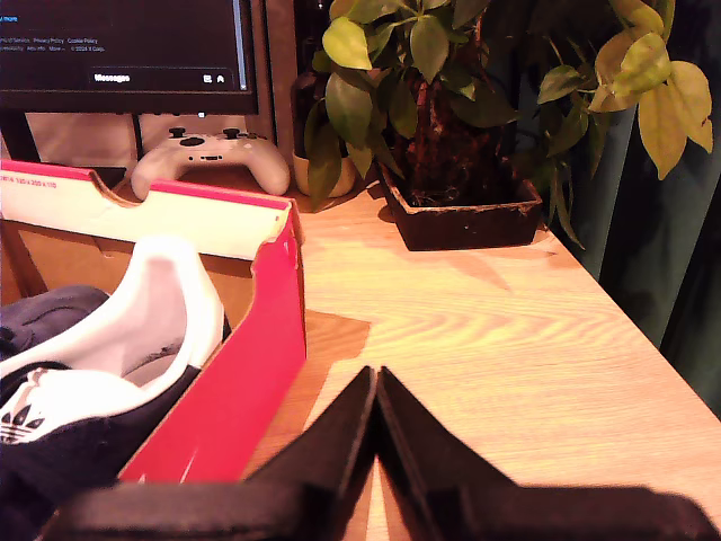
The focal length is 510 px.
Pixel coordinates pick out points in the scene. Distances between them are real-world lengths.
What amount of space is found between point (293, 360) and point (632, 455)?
18.9cm

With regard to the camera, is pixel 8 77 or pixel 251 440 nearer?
pixel 251 440

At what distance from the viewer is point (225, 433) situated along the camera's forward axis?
22.9 cm

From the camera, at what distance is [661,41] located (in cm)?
31.5

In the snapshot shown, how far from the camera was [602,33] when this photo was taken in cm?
36.3

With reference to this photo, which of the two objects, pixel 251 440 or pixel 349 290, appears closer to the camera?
pixel 251 440

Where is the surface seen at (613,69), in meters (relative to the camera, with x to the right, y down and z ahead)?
(0.163, -0.134, 0.342)

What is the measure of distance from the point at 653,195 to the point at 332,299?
1.344 feet

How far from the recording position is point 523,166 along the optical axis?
18.67 inches

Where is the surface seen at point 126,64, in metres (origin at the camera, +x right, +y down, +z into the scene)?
(-0.184, -0.158, 0.396)

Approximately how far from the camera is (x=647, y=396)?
0.987ft

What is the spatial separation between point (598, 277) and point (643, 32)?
1.131 ft

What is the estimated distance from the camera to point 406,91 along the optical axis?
40.1cm

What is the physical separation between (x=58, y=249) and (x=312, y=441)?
289 millimetres

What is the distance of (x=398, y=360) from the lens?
32.7 cm

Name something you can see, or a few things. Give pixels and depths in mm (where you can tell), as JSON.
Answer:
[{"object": "game controller", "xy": [208, 158], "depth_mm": 530}, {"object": "potted plant", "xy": [462, 203]}]

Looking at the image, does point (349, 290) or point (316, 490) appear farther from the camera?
point (349, 290)

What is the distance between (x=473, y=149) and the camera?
0.481m
